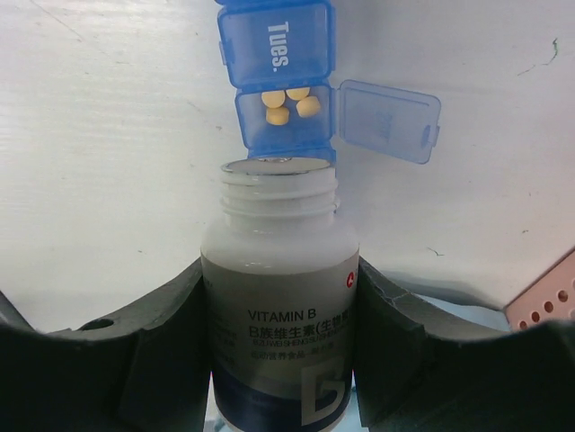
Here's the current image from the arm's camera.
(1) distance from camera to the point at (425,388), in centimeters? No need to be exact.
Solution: 6
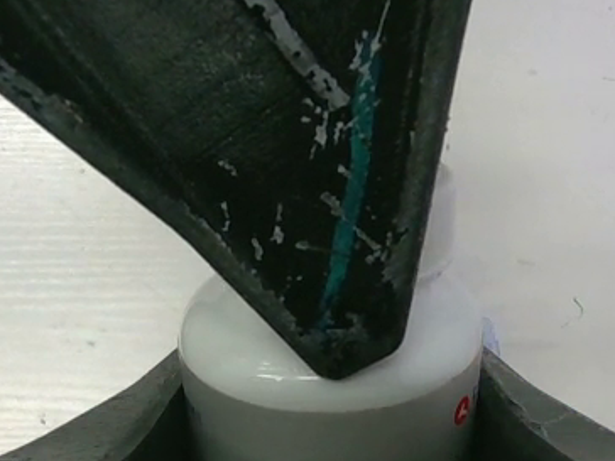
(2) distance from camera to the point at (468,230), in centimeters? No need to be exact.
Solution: 33
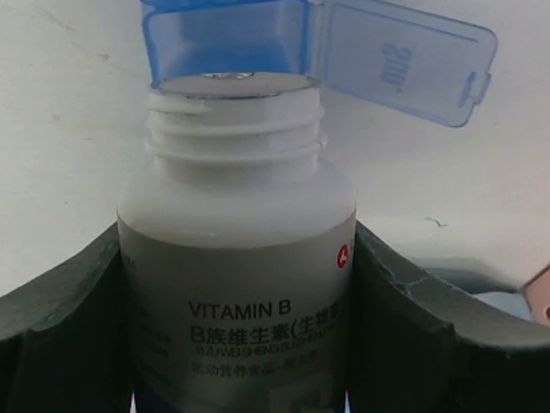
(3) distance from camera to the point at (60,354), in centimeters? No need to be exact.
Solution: 8
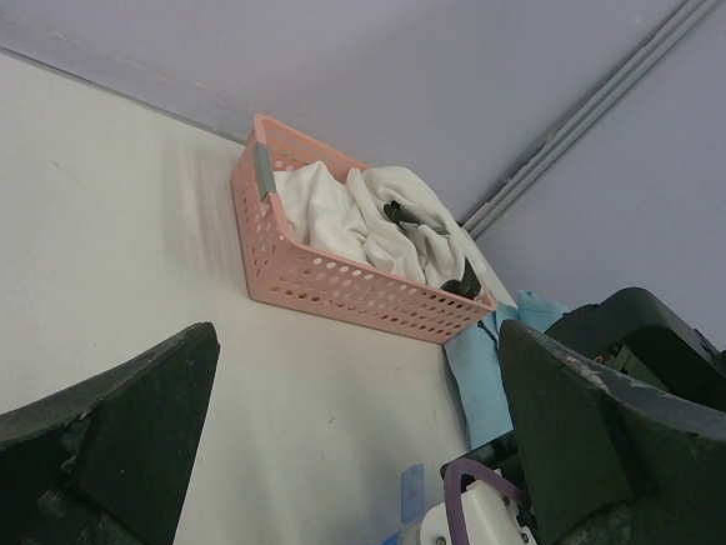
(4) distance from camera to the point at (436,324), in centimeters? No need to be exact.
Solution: 55
